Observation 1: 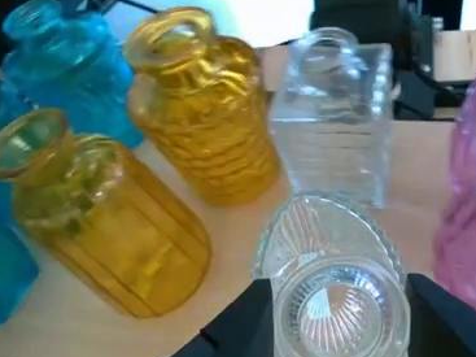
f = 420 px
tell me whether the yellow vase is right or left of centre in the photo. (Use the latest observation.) Left.
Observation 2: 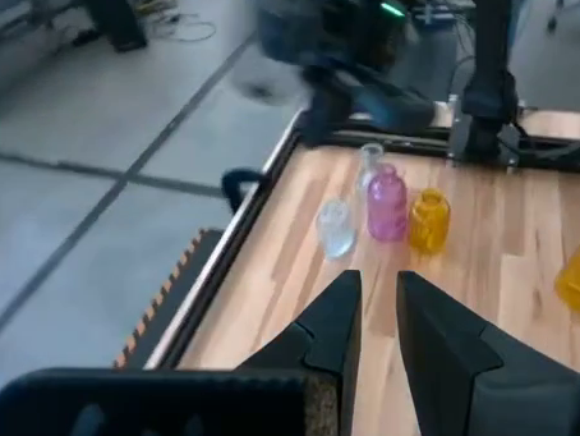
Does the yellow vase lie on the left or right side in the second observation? Right.
